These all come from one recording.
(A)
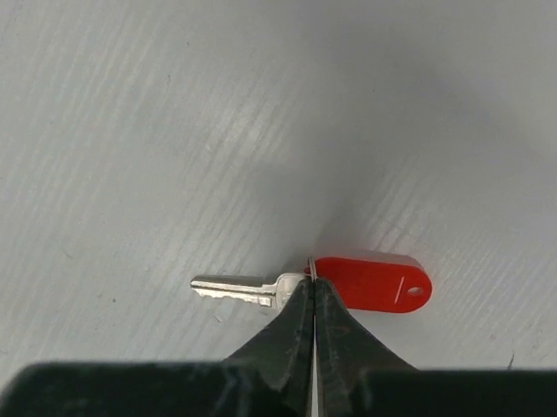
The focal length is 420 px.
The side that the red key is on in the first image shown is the right.
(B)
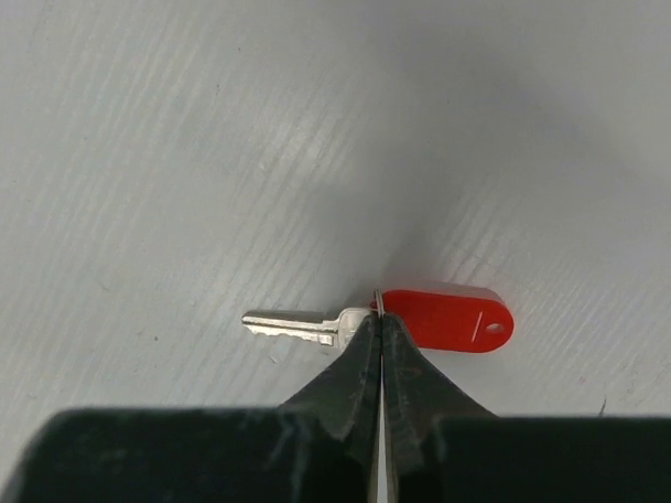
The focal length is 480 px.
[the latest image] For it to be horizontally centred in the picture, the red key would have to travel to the left.
